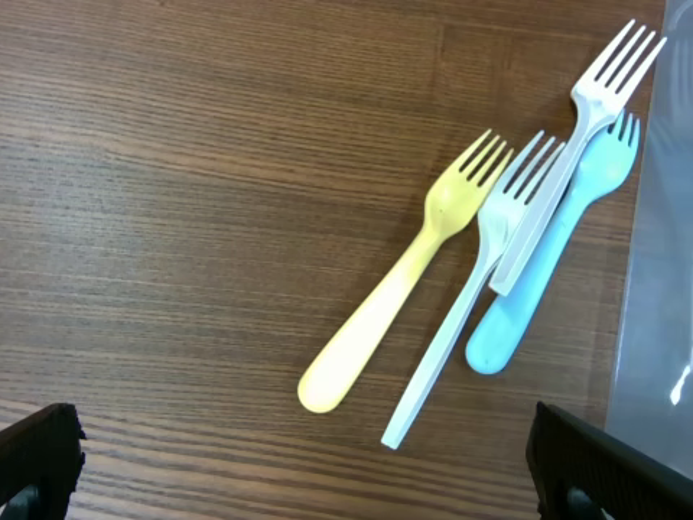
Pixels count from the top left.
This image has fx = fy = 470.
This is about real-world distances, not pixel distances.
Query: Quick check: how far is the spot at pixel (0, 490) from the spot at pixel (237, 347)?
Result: Around 156mm.
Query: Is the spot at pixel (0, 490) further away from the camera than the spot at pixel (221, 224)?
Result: No.
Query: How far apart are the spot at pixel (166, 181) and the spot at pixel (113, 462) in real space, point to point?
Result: It's about 136mm.
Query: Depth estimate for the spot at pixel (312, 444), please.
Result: I'd estimate 225mm.
